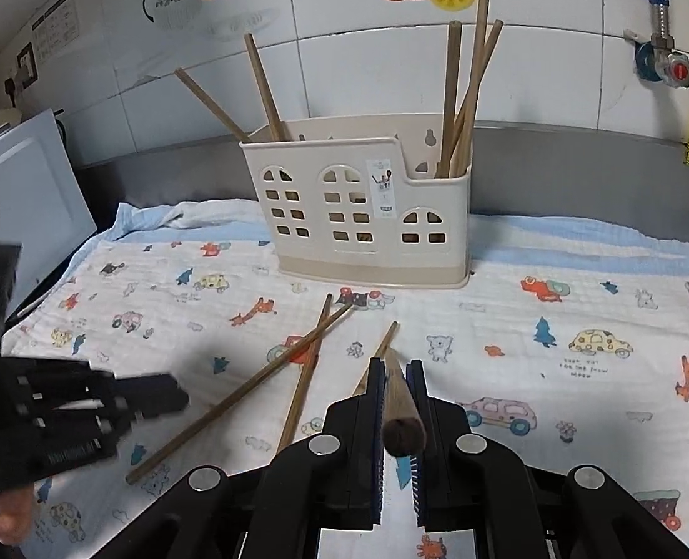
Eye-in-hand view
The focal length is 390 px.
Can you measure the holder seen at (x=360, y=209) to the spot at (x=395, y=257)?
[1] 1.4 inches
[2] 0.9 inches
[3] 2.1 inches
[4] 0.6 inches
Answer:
[3]
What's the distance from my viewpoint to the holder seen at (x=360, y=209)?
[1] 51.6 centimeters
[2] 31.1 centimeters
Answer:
[2]
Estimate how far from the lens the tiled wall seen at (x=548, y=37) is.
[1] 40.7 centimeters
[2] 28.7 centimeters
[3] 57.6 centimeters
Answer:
[2]
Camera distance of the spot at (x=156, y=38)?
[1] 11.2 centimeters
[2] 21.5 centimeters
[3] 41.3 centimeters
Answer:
[3]
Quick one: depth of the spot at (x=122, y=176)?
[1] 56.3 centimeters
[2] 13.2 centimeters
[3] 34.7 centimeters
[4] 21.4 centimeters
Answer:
[1]
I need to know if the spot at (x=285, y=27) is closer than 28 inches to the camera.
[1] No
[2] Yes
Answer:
[2]
